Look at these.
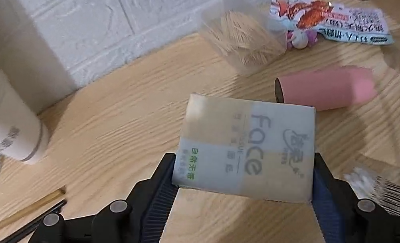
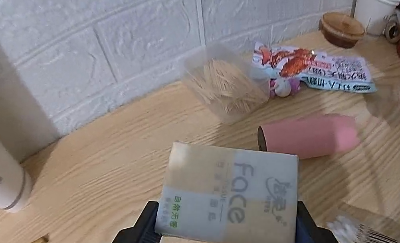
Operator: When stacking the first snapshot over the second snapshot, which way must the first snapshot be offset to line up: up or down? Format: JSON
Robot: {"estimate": "down"}
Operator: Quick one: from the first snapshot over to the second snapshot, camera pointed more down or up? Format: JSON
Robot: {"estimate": "up"}
